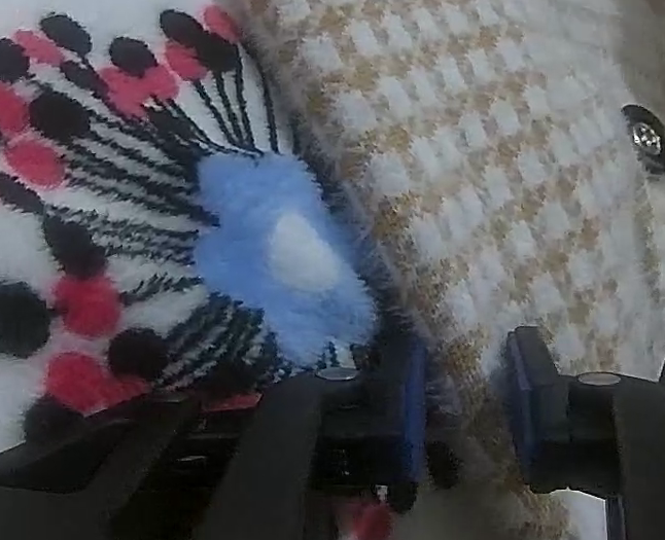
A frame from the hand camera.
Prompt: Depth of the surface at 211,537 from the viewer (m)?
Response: Approximately 0.075 m.

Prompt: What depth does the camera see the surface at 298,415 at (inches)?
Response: 3.9 in.

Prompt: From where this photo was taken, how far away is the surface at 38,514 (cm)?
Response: The camera is 7.5 cm from the surface at 38,514.

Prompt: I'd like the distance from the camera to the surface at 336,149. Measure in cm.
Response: The surface at 336,149 sits about 15.0 cm away.

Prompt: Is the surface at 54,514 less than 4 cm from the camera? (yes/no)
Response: no

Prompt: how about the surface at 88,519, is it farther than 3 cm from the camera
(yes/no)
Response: yes

